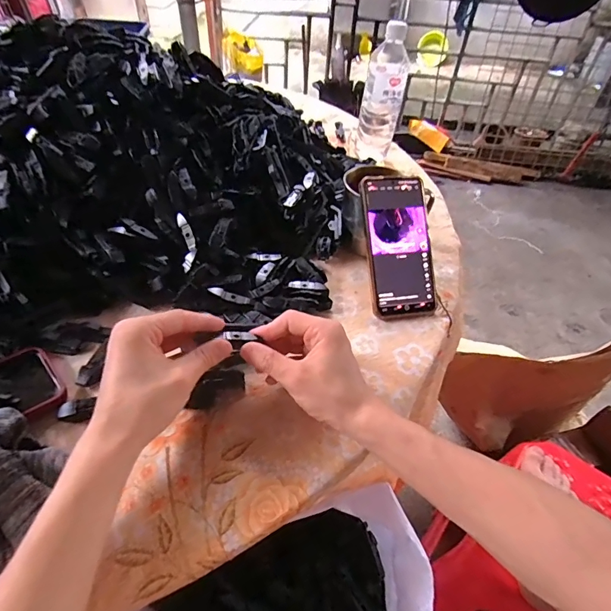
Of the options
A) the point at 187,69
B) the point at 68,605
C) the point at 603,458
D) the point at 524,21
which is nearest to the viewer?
the point at 68,605

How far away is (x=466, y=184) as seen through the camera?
2228 millimetres

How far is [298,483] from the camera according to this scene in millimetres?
333

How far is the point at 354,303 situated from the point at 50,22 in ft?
1.714

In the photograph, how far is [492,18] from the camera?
5.855 feet

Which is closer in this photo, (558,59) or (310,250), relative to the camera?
(310,250)

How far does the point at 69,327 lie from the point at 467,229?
2.068m

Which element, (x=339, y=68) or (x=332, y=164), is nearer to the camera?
(x=332, y=164)

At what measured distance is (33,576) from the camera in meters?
0.229

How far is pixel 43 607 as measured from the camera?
226 millimetres

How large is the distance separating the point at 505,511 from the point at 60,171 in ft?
1.711

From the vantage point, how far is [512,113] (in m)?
2.112

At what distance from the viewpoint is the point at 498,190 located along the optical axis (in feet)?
7.197

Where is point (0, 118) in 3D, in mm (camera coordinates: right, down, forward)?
(-347, -214, 460)

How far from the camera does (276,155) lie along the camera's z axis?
534 mm

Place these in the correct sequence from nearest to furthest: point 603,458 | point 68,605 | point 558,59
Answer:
point 68,605, point 603,458, point 558,59

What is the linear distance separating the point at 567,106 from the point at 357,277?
2.209m

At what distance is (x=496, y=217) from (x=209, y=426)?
1950mm

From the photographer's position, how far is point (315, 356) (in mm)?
343

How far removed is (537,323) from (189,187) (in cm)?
152.3

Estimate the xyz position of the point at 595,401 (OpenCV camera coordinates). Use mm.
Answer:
(967, 319, 1346)

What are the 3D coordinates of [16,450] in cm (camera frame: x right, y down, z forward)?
(-22.2, 11.1, 31.0)

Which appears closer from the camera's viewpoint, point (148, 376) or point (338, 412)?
point (148, 376)
